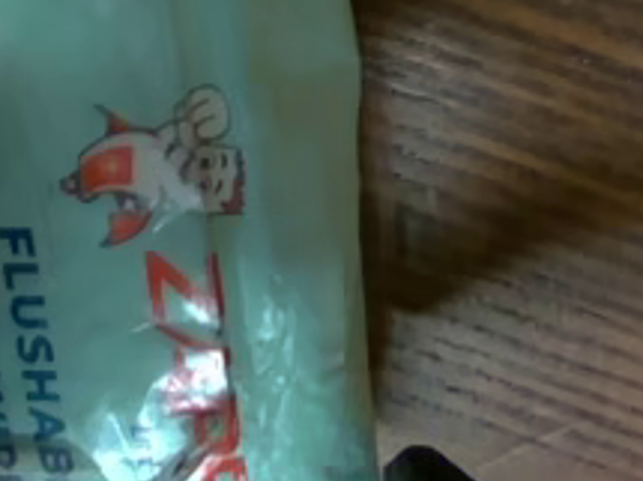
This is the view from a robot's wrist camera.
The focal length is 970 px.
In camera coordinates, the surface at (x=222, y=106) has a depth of 3.1 inches.
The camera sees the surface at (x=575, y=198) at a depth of 4.1 inches.
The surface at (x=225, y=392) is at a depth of 3.7 inches.
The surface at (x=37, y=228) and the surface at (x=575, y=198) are 2.1 inches apart.
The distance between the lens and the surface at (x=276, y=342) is 3.6 inches.
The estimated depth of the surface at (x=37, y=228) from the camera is 3.3 inches.
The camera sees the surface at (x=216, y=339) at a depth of 3.6 inches.
